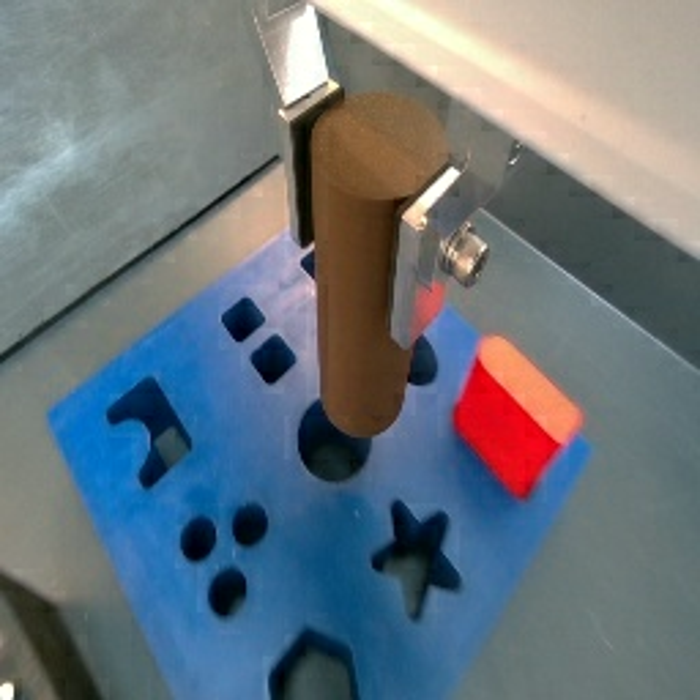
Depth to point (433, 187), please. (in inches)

About 4 inches from the camera.

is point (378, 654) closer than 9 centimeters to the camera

No.

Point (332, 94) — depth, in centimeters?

That's 13 centimeters.

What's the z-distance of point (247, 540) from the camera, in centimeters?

Close to 24 centimeters.

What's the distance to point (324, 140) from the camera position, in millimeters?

Point (324, 140) sits about 124 millimeters away.

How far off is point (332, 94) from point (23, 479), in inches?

roughly 11 inches

